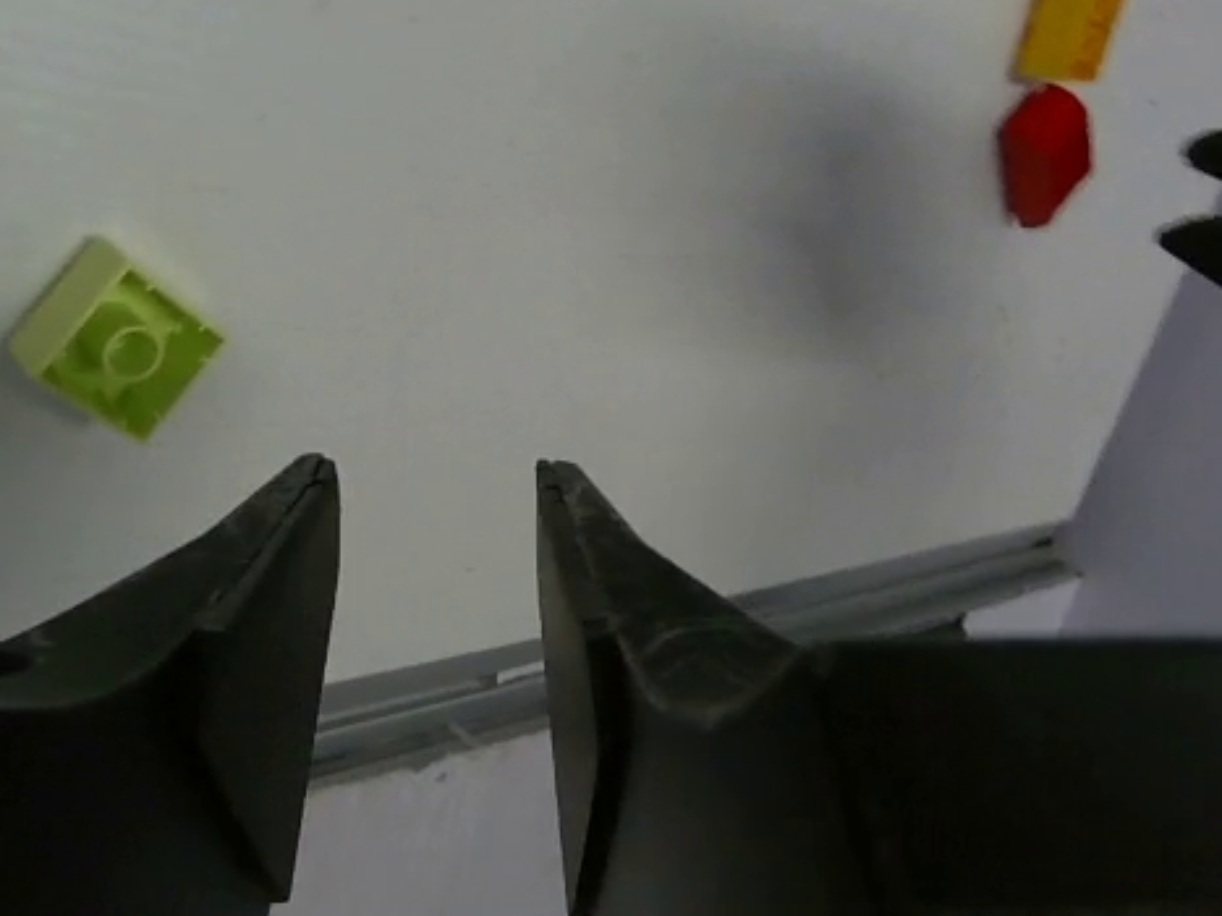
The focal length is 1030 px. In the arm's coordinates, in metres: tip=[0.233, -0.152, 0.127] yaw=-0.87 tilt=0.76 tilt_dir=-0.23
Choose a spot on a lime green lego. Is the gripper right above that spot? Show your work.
Lime green lego: at (111, 338)
Spot straight below the gripper: (172, 282)
Offset right in the image ≈ -0.014 m
Offset up in the image ≈ -0.009 m
Image right, in the arm's axes = (cos(yaw), sin(yaw)) = (cos(-0.87), sin(-0.87)) = (0.645, -0.764)
Image up, in the arm's axes = (-sin(yaw), cos(yaw)) = (0.764, 0.645)
Move = offset right · image right + offset up · image up = -0.014 · (0.645, -0.764) + (-0.009) · (0.764, 0.645) = (-0.016, 0.005) m
Goal = tip + move = (0.233, -0.152) + (-0.016, 0.005) = (0.217, -0.147) m
Length of the move = √((-0.016)² + 0.005²) = 0.017 m
Lined up (within 0.02 m)? 0.017 < 0.02, so yes
